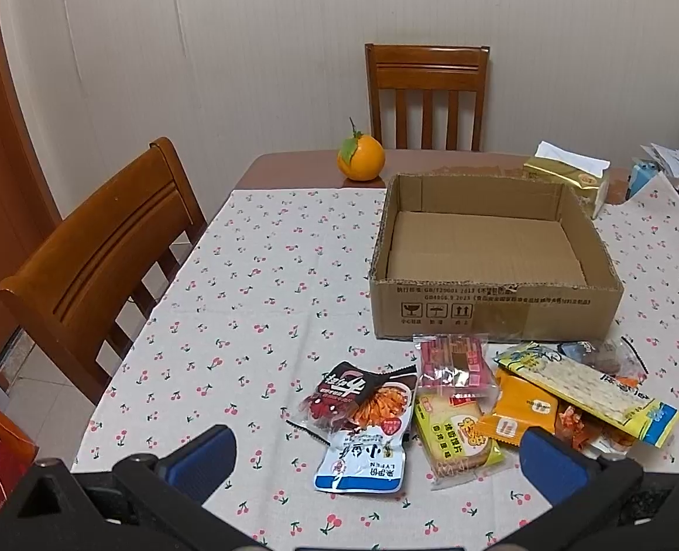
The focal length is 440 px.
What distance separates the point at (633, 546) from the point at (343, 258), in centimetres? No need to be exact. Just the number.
53
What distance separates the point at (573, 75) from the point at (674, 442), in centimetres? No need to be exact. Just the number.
133
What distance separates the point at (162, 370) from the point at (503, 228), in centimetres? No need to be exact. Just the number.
47
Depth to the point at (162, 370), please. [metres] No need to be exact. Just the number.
0.44
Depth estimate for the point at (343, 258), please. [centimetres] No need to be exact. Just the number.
57
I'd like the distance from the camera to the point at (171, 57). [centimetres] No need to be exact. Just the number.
140
